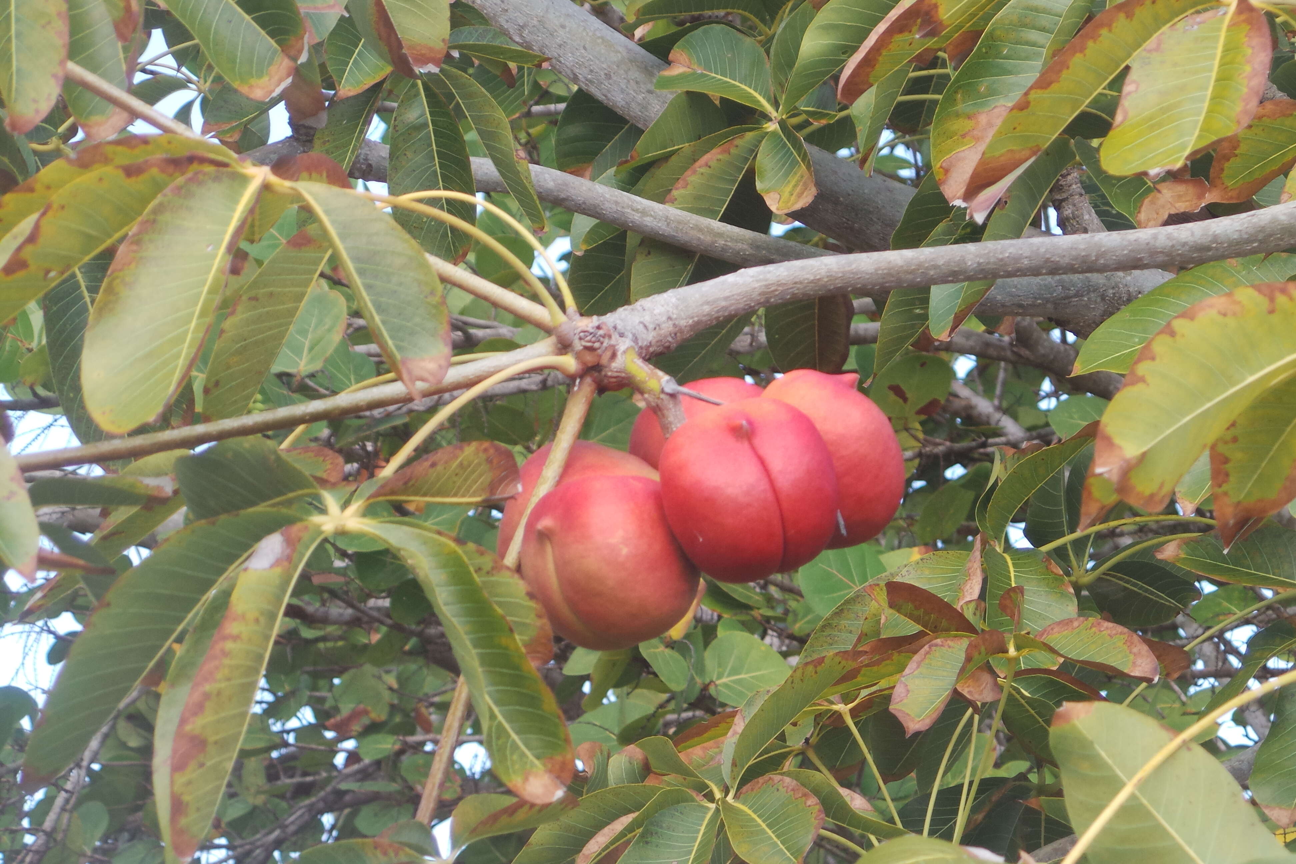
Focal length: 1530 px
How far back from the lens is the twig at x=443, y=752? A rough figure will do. around 679 mm
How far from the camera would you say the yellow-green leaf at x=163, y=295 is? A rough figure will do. around 621 mm
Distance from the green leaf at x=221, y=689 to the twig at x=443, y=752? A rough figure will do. around 117 mm
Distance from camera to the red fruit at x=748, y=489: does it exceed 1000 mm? nope
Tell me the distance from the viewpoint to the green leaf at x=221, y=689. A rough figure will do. around 593 mm
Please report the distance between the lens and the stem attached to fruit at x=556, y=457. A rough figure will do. around 745 mm
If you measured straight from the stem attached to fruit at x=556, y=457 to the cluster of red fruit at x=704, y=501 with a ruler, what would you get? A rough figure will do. around 84 mm
